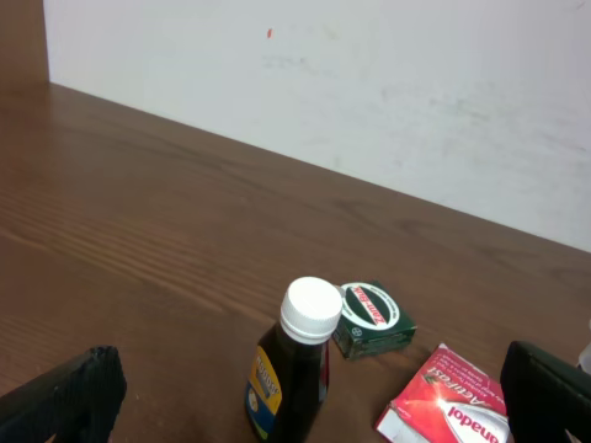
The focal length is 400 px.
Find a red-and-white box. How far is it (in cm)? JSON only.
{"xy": [446, 410], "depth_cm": 25.5}
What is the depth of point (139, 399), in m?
0.251
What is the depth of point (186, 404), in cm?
25.6
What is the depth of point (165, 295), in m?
0.329
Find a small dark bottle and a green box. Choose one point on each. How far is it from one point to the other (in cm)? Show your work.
Small dark bottle: at (288, 375), depth ≈ 20.8 cm
Green box: at (376, 330), depth ≈ 31.4 cm
Difference across the image ≈ 6.5 cm
Depth difference = 31.4 - 20.8 = 10.6 cm
Total distance = √(difference across the image² + depth difference²) = √(6.5² + 10.6²) = 12.4 cm
